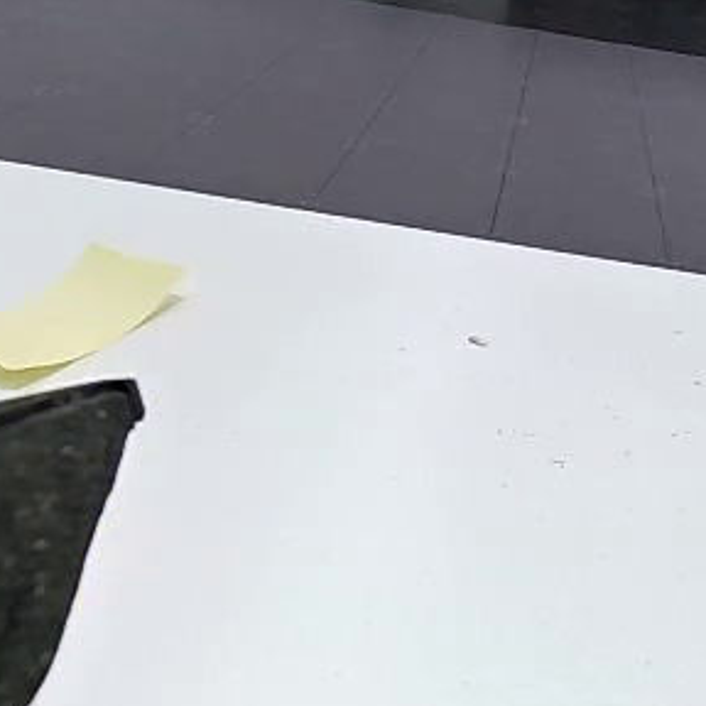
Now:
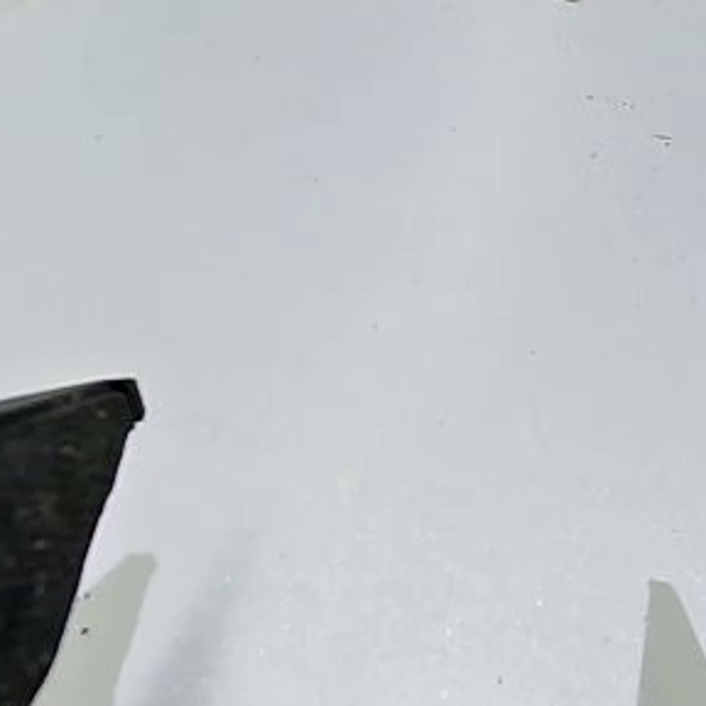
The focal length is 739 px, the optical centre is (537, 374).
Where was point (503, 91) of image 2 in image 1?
[433, 438]
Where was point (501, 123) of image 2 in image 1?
[432, 467]
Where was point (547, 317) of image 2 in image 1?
[475, 642]
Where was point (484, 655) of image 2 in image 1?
out of view
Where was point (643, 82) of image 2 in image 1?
[542, 413]
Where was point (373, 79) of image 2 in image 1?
[331, 441]
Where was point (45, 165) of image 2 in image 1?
hidden
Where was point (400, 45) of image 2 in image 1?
[351, 406]
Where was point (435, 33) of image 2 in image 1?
[378, 391]
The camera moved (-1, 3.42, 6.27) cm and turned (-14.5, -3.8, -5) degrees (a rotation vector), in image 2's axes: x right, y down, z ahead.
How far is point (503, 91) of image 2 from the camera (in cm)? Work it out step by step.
Same point in image 1: (433, 438)
Lens distortion: small
With the camera's turn undone = (433, 438) rotated by (14.5, 3.8, 5) degrees = (485, 243)
Parallax in y = 243 - 91 = 152 px
Pixels from centre = 243 - 374 = -131 px
Depth = (focal length * move down - pixels from centre * move ahead) / parallax = (739 * 3.42 - (-131) * 6.27) / 152 = (2527.38 - (-821.37)) / 152 = 3348.75 / 152 = 22.0 cm
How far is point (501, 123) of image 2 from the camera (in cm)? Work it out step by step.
Same point in image 1: (432, 467)
Lens distortion: small
With the camera's turn undone = (432, 467) rotated by (14.5, 3.8, 5) degrees = (482, 272)
Parallax in y = 272 - 123 = 149 px
Pixels from centre = 272 - 374 = -102 px
Depth = (focal length * move down - pixels from centre * move ahead) / parallax = (739 * 3.42 - (-102) * 6.27) / 149 = (2527.38 - (-639.54)) / 149 = 3166.92 / 149 = 21.3 cm
